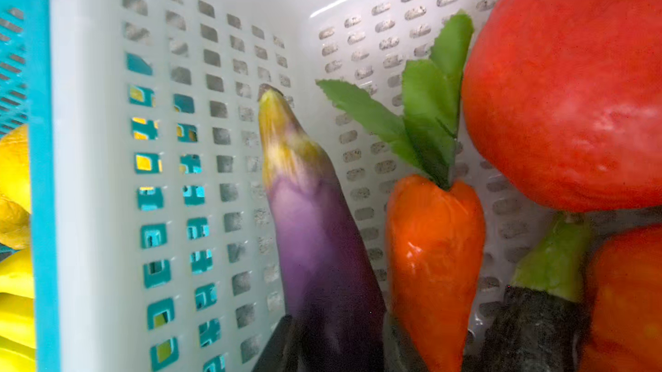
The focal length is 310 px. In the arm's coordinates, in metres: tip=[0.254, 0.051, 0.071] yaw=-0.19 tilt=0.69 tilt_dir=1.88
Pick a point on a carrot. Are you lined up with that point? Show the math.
Carrot: pixel (433, 219)
Where the gripper would land if lowered vertically: (333, 331)
Offset right in the image ≈ 0.030 m
Offset up in the image ≈ 0.031 m
Image right, in the arm's axes = (cos(yaw), sin(yaw)) = (cos(-0.19), sin(-0.19)) = (0.982, -0.189)
Image up, in the arm's axes = (-sin(yaw), cos(yaw)) = (0.189, 0.982)
Move = offset right × image right + offset up × image up = 0.030 × (0.982, -0.189) + 0.031 × (0.189, 0.982) = (0.035, 0.025) m
New position = tip + move = (0.254, 0.051) + (0.035, 0.025) = (0.289, 0.076) m
Distance to move = √(0.035² + 0.025²) = 0.043 m
Lined up (within 0.02 m)? 0.043 ≥ 0.02, so no
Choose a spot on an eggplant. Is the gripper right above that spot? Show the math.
Eggplant: pixel (335, 305)
Where the gripper would land if lowered vertically: (333, 331)
Offset right in the image ≈ 0.006 m
Offset up in the image ≈ 0.011 m
Image right, in the arm's axes = (cos(yaw), sin(yaw)) = (cos(-0.19), sin(-0.19)) = (0.982, -0.189)
Image up, in the arm's axes = (-sin(yaw), cos(yaw)) = (0.189, 0.982)
Move = offset right × image right + offset up × image up = 0.006 × (0.982, -0.189) + 0.011 × (0.189, 0.982) = (0.008, 0.010) m
New position = tip + move = (0.254, 0.051) + (0.008, 0.010) = (0.262, 0.061) m
Distance to move = √(0.008² + 0.010²) = 0.013 m
Lined up (within 0.02 m)? 0.013 < 0.02, so yes
